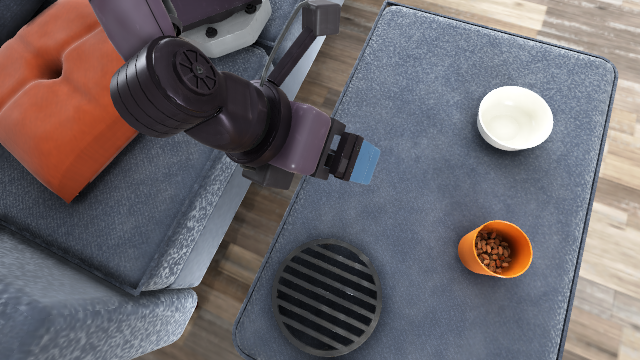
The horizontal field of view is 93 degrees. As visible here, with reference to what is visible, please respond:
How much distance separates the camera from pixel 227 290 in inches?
38.05

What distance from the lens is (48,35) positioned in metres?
0.595

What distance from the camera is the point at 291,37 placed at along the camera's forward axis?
29.28 inches

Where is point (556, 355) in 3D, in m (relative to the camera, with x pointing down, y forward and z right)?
(0.269, 0.471, 0.363)

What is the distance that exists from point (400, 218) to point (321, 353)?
0.252 meters

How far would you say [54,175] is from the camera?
546mm

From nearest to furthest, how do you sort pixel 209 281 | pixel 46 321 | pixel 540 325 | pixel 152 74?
1. pixel 152 74
2. pixel 46 321
3. pixel 540 325
4. pixel 209 281

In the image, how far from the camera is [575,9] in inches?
46.25

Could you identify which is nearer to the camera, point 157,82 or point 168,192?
point 157,82

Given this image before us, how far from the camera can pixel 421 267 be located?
20.20 inches

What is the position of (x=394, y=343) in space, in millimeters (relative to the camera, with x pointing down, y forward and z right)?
(257, 483, 117)

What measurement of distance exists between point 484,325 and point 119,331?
60.8 cm

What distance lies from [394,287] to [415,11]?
582mm

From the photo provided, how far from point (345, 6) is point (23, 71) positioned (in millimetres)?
1086

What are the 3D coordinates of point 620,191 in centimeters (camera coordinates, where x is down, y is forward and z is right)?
(3.6, 96.2, 94.3)

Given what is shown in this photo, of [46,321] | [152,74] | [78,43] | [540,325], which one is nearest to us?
[152,74]

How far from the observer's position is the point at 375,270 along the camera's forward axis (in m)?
0.501

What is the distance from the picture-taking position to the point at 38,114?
0.542 meters

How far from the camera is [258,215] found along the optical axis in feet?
3.383

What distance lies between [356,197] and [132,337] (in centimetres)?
49.4

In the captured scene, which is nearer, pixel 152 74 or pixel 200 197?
pixel 152 74

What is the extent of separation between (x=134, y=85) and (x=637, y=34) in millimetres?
1654
